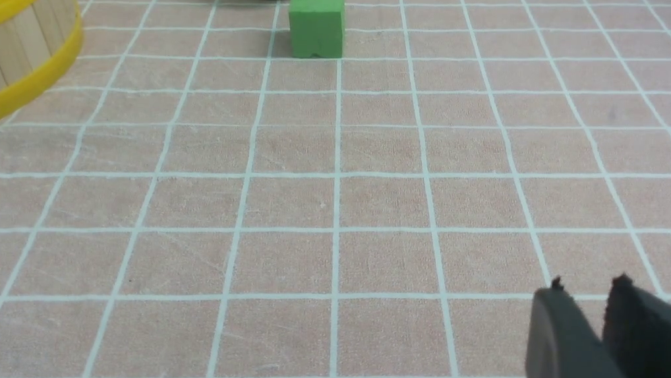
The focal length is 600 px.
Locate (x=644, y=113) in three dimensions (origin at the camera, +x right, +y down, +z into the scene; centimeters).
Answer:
(18.5, -4.5, 35.5)

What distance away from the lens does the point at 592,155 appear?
32.8 cm

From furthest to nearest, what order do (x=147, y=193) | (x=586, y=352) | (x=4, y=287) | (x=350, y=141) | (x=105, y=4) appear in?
(x=105, y=4)
(x=350, y=141)
(x=147, y=193)
(x=4, y=287)
(x=586, y=352)

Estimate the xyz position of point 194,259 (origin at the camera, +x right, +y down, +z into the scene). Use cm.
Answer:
(-6.5, 3.3, 27.8)

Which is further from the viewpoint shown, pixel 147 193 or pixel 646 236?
pixel 147 193

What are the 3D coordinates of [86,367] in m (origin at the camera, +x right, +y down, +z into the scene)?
(-0.098, 0.070, 0.240)

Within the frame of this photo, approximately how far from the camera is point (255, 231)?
0.291 m

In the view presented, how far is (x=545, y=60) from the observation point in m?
0.400

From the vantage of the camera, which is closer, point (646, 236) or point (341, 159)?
point (646, 236)

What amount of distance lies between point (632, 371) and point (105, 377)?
0.201 meters

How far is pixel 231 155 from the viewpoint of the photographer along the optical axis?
0.331 meters

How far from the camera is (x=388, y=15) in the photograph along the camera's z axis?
1.468 ft

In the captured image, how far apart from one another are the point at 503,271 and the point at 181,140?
0.623 feet

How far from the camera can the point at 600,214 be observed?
0.296 meters

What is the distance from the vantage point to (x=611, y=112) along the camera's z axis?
35.7 cm

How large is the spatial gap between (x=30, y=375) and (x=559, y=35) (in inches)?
15.02

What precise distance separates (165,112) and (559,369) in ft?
1.031

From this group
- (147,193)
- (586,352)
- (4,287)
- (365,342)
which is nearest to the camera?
(586,352)

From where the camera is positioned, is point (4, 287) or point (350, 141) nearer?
point (4, 287)

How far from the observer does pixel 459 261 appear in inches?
10.87

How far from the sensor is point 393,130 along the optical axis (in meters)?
0.348

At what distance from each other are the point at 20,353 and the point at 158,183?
10.4 centimetres

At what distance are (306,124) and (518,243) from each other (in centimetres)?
14.0
